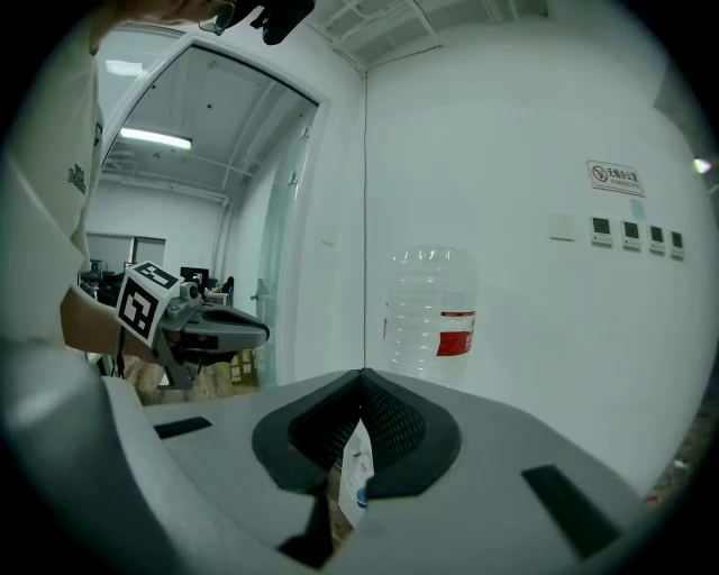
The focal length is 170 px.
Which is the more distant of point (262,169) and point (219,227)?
point (219,227)
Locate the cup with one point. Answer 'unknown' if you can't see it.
unknown
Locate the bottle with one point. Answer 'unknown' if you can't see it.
(433,315)
